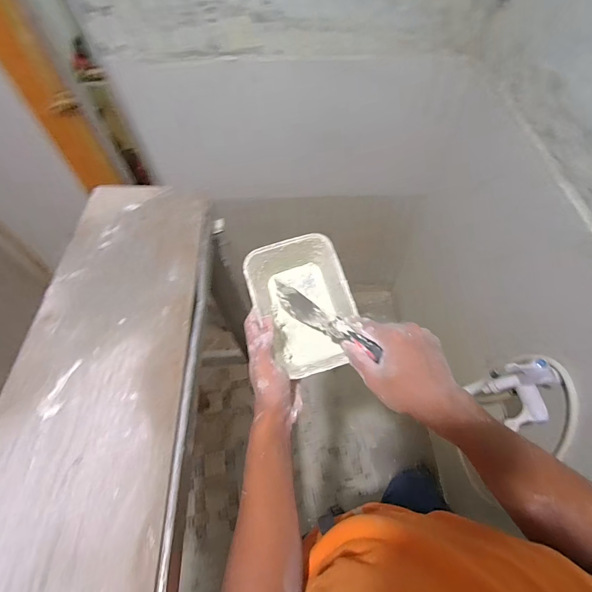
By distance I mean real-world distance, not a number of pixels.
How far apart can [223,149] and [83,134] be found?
0.366 m

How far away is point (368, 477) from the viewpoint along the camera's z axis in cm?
130.3

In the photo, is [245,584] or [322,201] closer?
[245,584]

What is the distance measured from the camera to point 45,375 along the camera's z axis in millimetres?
426

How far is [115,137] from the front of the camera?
3.346 ft

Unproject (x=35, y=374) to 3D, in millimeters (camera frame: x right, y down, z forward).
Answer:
(-306, 94, 425)

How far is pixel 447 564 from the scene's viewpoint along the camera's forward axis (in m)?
0.275

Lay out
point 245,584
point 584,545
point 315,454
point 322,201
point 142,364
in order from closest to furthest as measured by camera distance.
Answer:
point 584,545
point 245,584
point 142,364
point 322,201
point 315,454

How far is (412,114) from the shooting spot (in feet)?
3.196

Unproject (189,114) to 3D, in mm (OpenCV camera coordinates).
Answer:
(-298, -517, 1013)

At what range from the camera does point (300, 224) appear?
1.275 metres

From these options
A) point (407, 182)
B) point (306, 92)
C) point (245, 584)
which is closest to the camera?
point (245, 584)

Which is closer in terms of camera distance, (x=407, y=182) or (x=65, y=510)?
(x=65, y=510)

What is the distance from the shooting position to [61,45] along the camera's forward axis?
0.848 metres

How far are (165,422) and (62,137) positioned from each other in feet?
3.140

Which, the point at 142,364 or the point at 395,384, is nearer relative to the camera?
the point at 395,384

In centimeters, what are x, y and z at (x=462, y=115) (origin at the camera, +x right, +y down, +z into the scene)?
(46.3, -49.5, 91.6)

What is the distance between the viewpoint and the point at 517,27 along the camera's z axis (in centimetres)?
69.6

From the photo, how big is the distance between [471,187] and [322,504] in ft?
4.033

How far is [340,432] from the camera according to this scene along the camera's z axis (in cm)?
139.0

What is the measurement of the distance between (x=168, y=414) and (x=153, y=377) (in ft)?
0.177

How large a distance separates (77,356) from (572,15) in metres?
0.947

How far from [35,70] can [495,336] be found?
1291 millimetres
